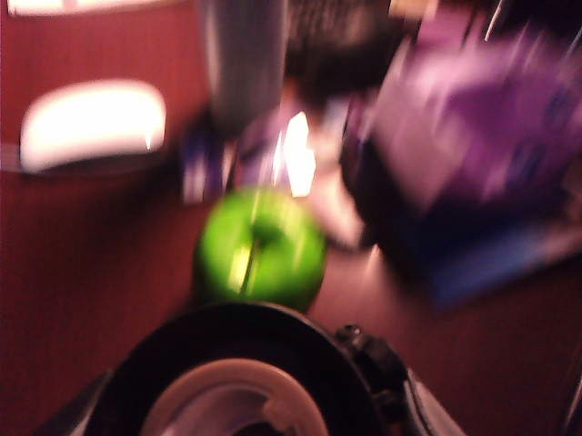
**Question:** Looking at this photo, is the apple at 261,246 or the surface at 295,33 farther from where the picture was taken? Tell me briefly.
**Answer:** the surface at 295,33

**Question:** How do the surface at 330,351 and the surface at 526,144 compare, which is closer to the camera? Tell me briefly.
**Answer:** The surface at 330,351 is nearer.

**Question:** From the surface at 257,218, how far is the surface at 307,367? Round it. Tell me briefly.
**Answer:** 16 cm

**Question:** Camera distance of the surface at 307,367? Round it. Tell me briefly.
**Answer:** About 8 cm from the camera.

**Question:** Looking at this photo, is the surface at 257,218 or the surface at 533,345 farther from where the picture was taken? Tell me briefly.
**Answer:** The surface at 533,345, by depth.

